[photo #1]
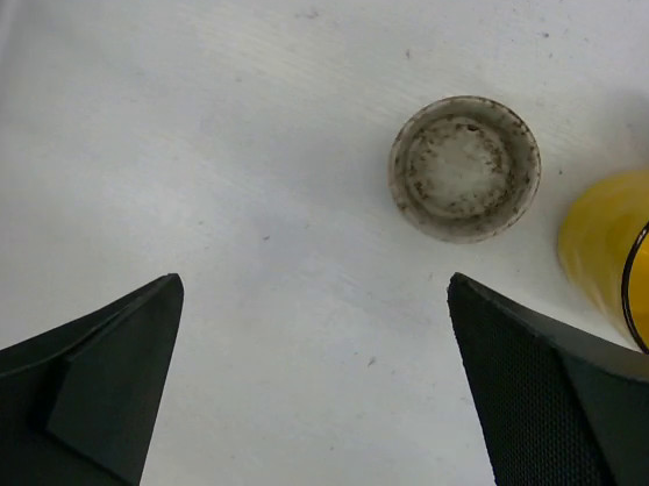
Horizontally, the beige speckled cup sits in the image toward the right.
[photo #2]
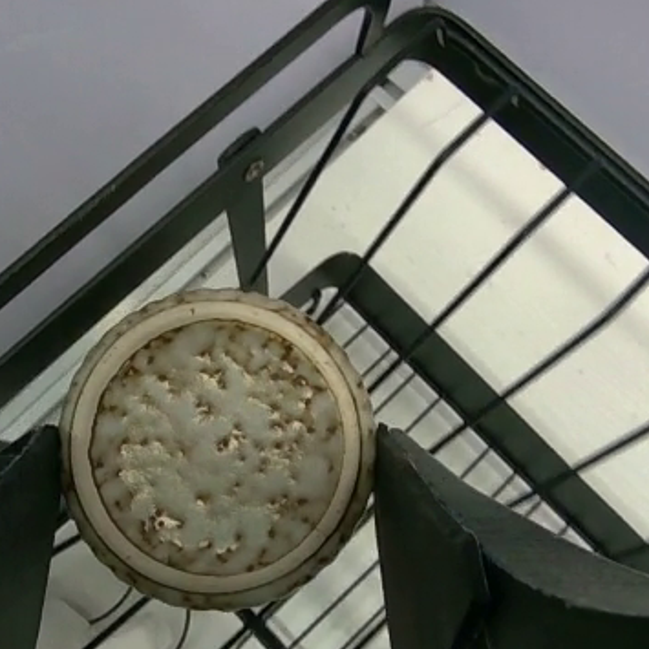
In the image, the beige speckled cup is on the left.
